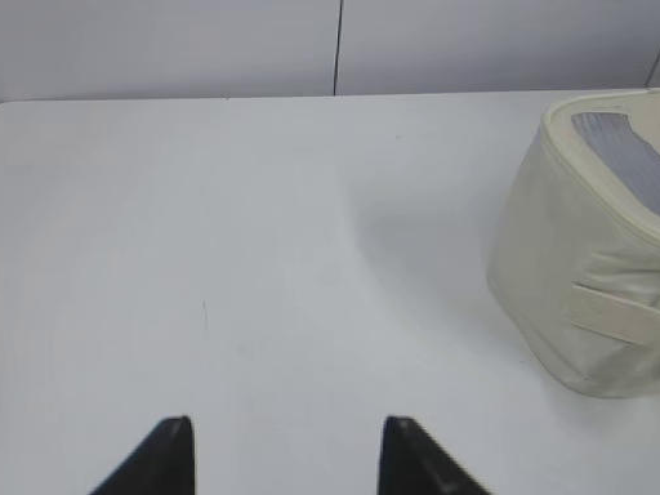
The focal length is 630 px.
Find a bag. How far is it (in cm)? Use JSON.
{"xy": [585, 273], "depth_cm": 37.3}
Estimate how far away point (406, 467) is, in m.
0.10
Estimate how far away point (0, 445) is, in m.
0.40
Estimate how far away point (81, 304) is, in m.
0.48
